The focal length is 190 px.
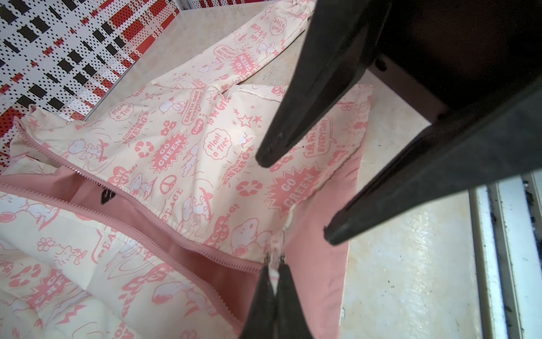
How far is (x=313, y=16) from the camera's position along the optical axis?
0.203ft

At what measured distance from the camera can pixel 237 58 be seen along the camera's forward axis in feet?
1.266

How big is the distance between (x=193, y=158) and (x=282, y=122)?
256 millimetres

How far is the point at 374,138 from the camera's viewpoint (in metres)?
0.253

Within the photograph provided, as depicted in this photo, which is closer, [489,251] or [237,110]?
[489,251]

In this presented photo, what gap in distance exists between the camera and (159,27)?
1.986 ft

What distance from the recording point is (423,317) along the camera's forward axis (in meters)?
0.169

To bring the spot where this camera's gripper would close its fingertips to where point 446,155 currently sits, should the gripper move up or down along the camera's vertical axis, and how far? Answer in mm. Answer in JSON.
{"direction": "up", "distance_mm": 54}

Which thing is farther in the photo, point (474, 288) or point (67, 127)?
point (67, 127)

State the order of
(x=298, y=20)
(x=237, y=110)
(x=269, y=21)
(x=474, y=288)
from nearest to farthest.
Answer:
1. (x=474, y=288)
2. (x=237, y=110)
3. (x=298, y=20)
4. (x=269, y=21)

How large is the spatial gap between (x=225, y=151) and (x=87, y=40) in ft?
1.677

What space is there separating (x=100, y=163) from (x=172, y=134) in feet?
0.383

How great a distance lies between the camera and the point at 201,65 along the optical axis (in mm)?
402

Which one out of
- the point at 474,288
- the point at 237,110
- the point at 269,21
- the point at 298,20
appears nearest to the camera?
the point at 474,288

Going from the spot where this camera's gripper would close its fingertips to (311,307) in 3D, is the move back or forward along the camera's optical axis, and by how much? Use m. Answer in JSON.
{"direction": "forward", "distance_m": 0.088}

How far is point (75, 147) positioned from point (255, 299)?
1.294 feet

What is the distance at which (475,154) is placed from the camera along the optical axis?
0.053 m

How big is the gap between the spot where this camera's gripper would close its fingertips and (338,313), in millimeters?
132

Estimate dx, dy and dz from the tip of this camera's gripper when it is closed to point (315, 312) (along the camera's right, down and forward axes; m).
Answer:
(0.039, 0.079, 0.086)

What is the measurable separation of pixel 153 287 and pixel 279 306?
0.160m

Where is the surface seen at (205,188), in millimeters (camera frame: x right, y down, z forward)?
(-97, 27, 267)

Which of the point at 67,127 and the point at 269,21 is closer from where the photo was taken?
the point at 67,127

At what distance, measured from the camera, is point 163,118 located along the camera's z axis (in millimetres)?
350

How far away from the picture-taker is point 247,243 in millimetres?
219

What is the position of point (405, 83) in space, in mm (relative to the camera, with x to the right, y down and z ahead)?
(68, -41, 99)

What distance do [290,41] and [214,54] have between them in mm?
167

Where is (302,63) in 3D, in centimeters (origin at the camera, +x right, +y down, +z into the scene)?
(1.0, -3.4, 6.7)
